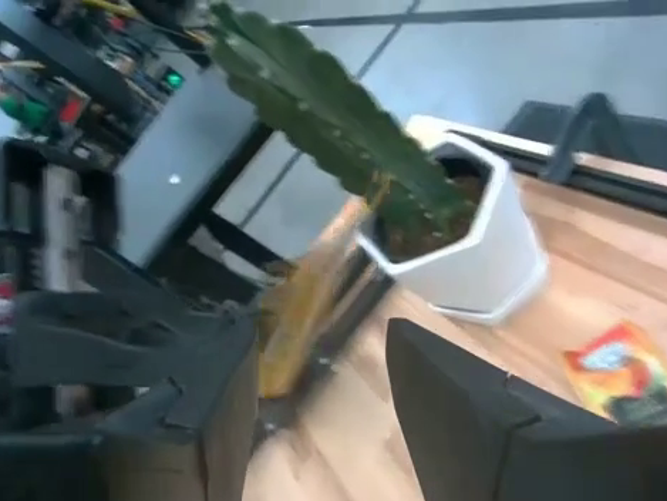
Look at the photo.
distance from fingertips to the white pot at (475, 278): 327 millimetres.
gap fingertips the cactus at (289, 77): 235 millimetres.
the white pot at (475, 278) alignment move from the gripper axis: Right by 155 millimetres, down by 100 millimetres.
